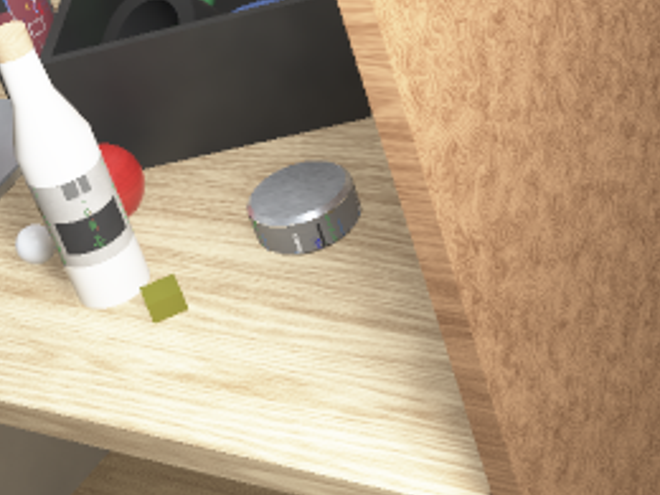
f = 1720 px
Query: At what distance from the camera does point <100, 186> appear?
Result: 1.28 meters
Query: Which object lies further away from the lens, point <54, 41> or point <8, 52>?
Result: point <54, 41>
Query: I want to know how far point <102, 300> is from the bottle @ <67, 178>.
Result: 0.11 meters
Query: Find the depth of the can @ <303, 206>.
Result: 1.30 meters
Query: How far does point <8, 52> sit from the can @ <303, 206>?
Result: 0.25 meters
Query: Depth to point <67, 181>, please.
Result: 1.26 meters
Query: Give the 3D distance separating point <361, 364> and point <67, 181>.
Result: 0.26 meters
Query: Find the depth of the bottle @ <67, 178>.
Result: 1.26 meters
